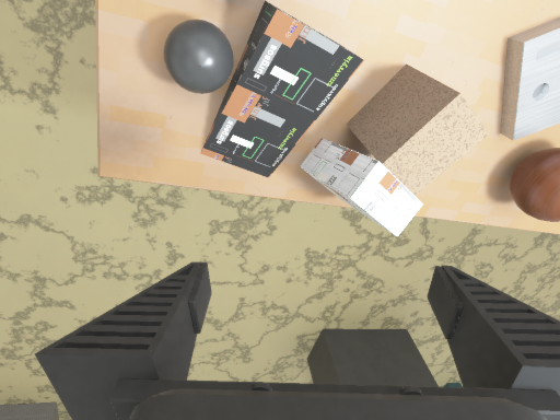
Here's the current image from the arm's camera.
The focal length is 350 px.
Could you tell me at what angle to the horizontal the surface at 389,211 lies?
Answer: 17°
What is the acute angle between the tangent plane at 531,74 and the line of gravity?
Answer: 90°
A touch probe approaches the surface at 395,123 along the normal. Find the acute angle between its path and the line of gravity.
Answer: 90°
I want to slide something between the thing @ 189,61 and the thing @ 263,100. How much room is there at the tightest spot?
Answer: 0.006 meters
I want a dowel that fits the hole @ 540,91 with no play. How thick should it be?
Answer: 0.014 meters
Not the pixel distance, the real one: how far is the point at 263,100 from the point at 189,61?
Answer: 0.057 meters
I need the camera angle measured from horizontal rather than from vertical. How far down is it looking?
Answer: 52°
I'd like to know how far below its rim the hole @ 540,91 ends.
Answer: 0.006 meters
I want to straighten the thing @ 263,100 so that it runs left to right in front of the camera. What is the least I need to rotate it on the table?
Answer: 62°
